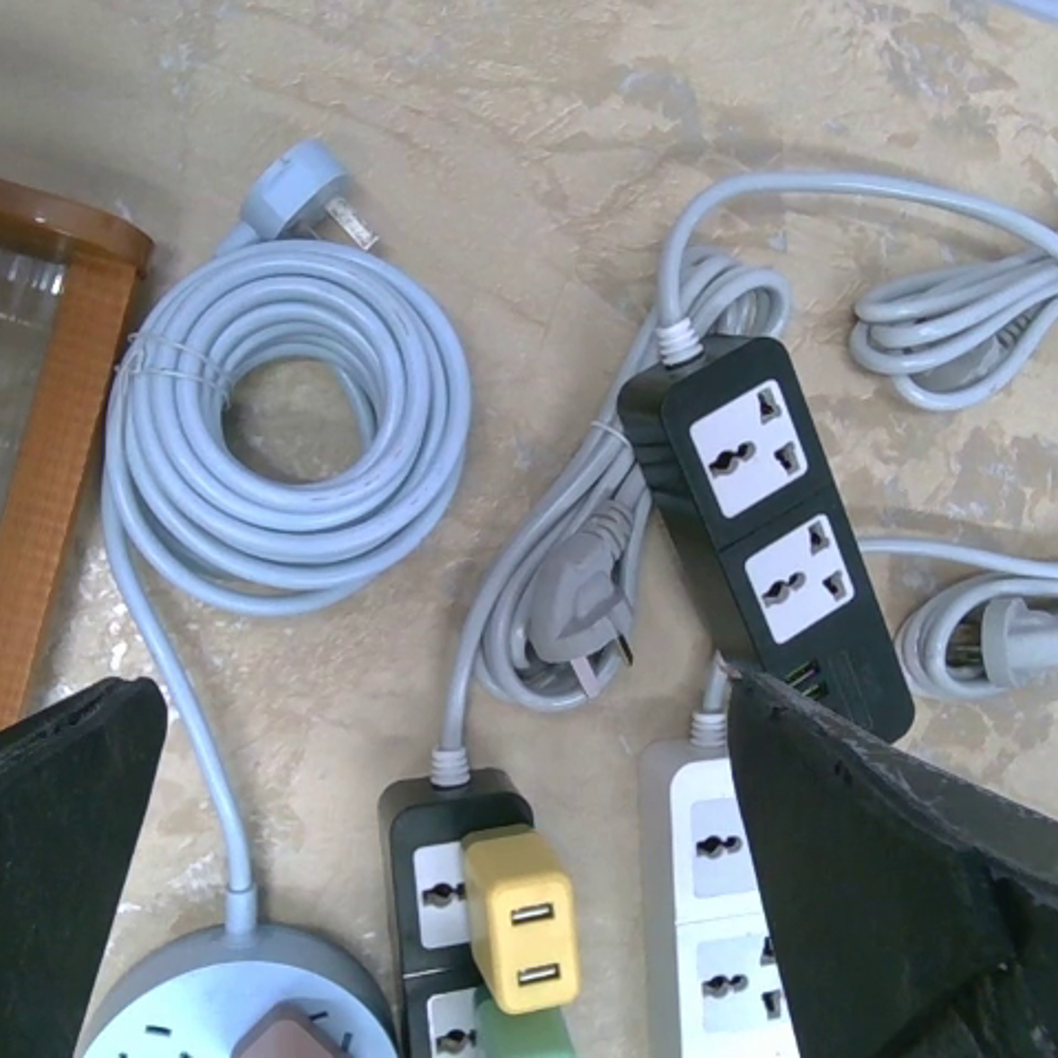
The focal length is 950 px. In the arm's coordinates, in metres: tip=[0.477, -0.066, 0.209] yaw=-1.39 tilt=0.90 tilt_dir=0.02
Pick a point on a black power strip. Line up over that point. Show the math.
Black power strip: pixel (713, 413)
Going straight down, the gripper lands at: (353, 636)
Gap right in the picture ≈ 0.106 m
Gap up in the picture ≈ 0.071 m
Picture right, in the arm's axes = (cos(yaw), sin(yaw)) = (cos(-1.39), sin(-1.39)) = (0.180, -0.984)
Picture up, in the arm's axes = (-sin(yaw), cos(yaw)) = (0.984, 0.180)
Move = gap right · picture right + gap up · picture up = 0.106 · (0.180, -0.984) + 0.071 · (0.984, 0.180) = (0.089, -0.092) m
New position = tip + move = (0.477, -0.066) + (0.089, -0.092) = (0.566, -0.158) m
Distance to move = √(0.089² + (-0.092)²) = 0.128 m
Already lined up (within 0.02 m)? 0.128 ≥ 0.02, so no
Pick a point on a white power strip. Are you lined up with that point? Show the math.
White power strip: pixel (713, 979)
Going straight down, the gripper lands at: (353, 636)
Gap right in the picture ≈ 0.127 m
Gap up in the picture ≈ -0.121 m
Picture right, in the arm's axes = (cos(yaw), sin(yaw)) = (cos(-1.39), sin(-1.39)) = (0.180, -0.984)
Picture up, in the arm's axes = (-sin(yaw), cos(yaw)) = (0.984, 0.180)
Move = gap right · picture right + gap up · picture up = 0.127 · (0.180, -0.984) + (-0.121) · (0.984, 0.180) = (-0.096, -0.147) m
New position = tip + move = (0.477, -0.066) + (-0.096, -0.147) = (0.381, -0.213) m
Distance to move = √((-0.096)² + (-0.147)²) = 0.176 m
Lined up (within 0.02 m)? 0.176 ≥ 0.02, so no
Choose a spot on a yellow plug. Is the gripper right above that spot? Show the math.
Yellow plug: pixel (519, 887)
Going straight down, the gripper lands at: (353, 636)
Gap right in the picture ≈ 0.043 m
Gap up in the picture ≈ -0.068 m
Picture right, in the arm's axes = (cos(yaw), sin(yaw)) = (cos(-1.39), sin(-1.39)) = (0.180, -0.984)
Picture up, in the arm's axes = (-sin(yaw), cos(yaw)) = (0.984, 0.180)
Move = gap right · picture right + gap up · picture up = 0.043 · (0.180, -0.984) + (-0.068) · (0.984, 0.180) = (-0.059, -0.055) m
New position = tip + move = (0.477, -0.066) + (-0.059, -0.055) = (0.418, -0.121) m
Distance to move = √((-0.059)² + (-0.055)²) = 0.081 m
Lined up (within 0.02 m)? 0.081 ≥ 0.02, so no
